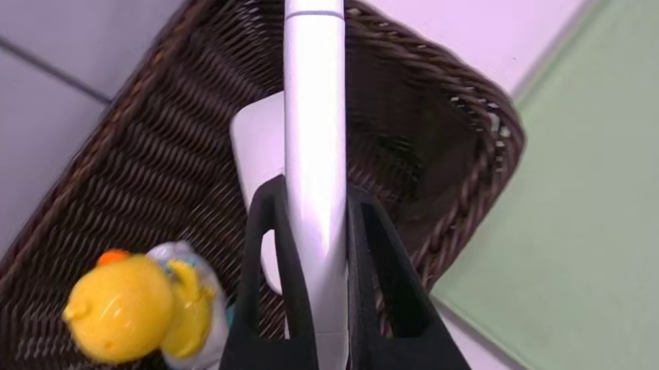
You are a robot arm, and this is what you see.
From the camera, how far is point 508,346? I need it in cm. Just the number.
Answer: 28.2
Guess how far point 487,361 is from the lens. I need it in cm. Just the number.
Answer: 28.5
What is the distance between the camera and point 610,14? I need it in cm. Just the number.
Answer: 31.1
